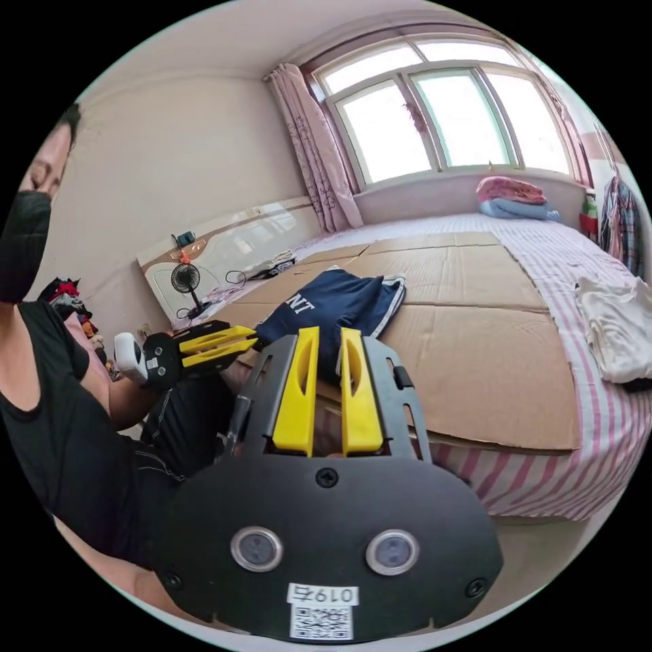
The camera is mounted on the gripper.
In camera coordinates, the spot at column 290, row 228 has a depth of 5.88 meters.
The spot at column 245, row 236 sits 4.69 meters from the camera.
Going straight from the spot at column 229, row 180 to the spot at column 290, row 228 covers 2.62 meters.
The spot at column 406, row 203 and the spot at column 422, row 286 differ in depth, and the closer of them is the spot at column 422, row 286.
